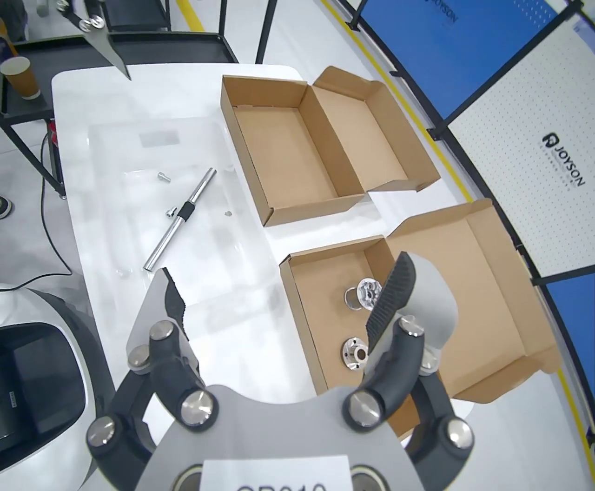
<question>Can you tell if the black cart at column 140, row 46 is closer to the camera than the spot at pixel column 141, row 186?</question>
<answer>no</answer>
<question>How far does the black cart at column 140, row 46 sit from the spot at pixel column 230, row 214 in inches?</question>
<answer>31.3 inches</answer>
<question>Determine whether the spot at pixel column 493, row 219 is positioned at a distance of less than 11 inches from the camera.</question>
<answer>no</answer>
<question>At what distance from the camera does the spot at pixel column 141, row 166 appear in inches?</question>
<answer>15.0 inches</answer>
<question>How far is the spot at pixel column 109, row 136 from where the picture was taken in inches?</question>
<answer>14.7 inches</answer>
